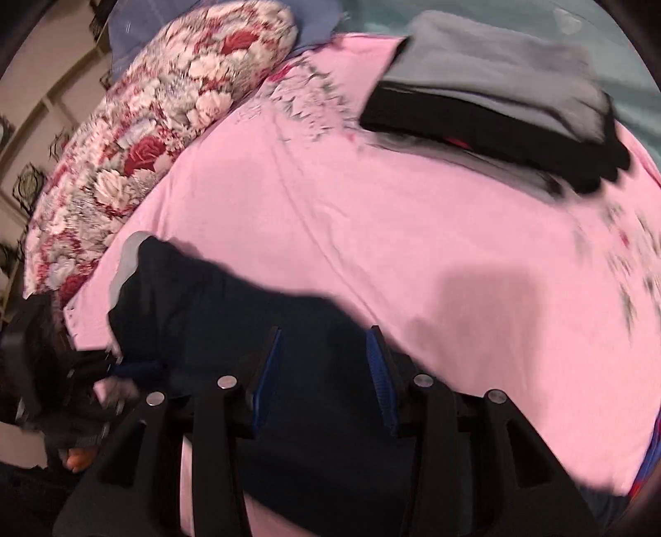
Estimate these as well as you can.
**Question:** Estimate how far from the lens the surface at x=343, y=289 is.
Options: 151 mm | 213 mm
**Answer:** 213 mm

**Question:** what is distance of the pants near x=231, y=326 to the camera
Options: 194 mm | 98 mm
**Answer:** 194 mm

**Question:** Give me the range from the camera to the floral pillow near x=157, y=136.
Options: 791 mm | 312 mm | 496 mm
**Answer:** 312 mm

